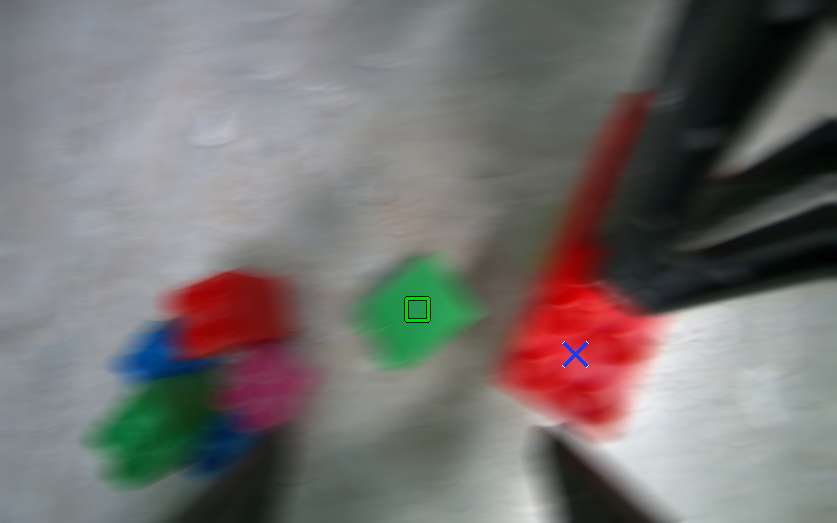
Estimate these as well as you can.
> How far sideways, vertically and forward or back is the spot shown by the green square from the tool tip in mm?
right: 2, up: 19 and forward: 38
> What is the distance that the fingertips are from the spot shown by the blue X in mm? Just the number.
58
